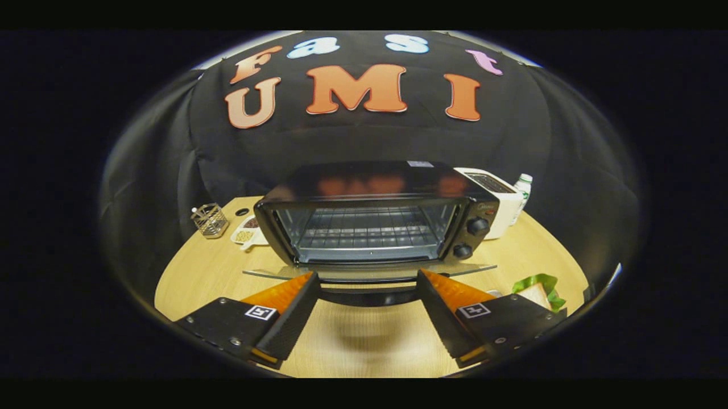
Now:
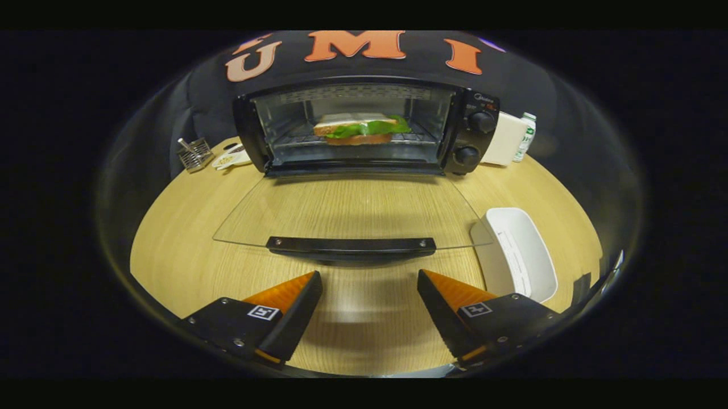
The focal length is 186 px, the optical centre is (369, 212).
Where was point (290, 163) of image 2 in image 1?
[314, 261]
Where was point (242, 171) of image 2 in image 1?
[265, 251]
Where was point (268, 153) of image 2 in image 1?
[294, 253]
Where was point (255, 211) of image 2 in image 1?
hidden
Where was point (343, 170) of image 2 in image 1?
[361, 269]
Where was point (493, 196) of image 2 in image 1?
[485, 276]
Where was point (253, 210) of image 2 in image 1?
hidden
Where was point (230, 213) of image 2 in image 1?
hidden
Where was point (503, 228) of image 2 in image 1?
hidden
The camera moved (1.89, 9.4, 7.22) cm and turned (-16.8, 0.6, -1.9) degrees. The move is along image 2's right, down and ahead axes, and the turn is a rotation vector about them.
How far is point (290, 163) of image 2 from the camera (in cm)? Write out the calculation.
In image 1: (314, 261)
Lens distortion: too large to triangulate
Depth by eye ≈ 28.0 cm
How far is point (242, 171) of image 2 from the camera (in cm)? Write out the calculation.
In image 1: (265, 251)
Lens distortion: too large to triangulate
Depth by eye ≈ 33.9 cm
